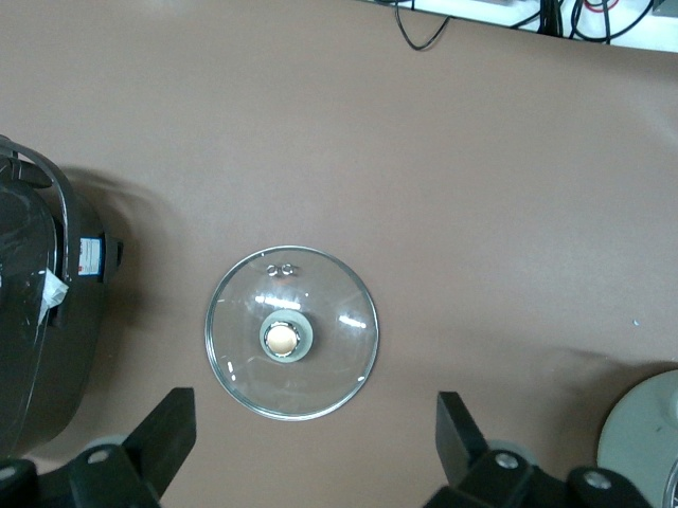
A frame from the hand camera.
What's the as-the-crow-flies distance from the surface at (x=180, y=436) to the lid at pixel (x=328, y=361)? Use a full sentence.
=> The distance of the surface at (x=180, y=436) from the lid at pixel (x=328, y=361) is about 44.0 centimeters.
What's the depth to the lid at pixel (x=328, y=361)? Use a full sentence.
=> Seen from the camera, the lid at pixel (x=328, y=361) lies at a depth of 56.8 centimeters.
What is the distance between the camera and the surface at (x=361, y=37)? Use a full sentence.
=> The z-distance from the camera to the surface at (x=361, y=37) is 57.5 centimeters.
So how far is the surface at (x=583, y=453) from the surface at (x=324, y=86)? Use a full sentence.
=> The surface at (x=583, y=453) and the surface at (x=324, y=86) are 61.5 centimeters apart.
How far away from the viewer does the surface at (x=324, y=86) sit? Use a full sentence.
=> The range from the camera to the surface at (x=324, y=86) is 57.5 centimeters.
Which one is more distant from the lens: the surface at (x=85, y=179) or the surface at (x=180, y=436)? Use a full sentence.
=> Of the two, the surface at (x=85, y=179) and the surface at (x=180, y=436), the farther is the surface at (x=85, y=179).
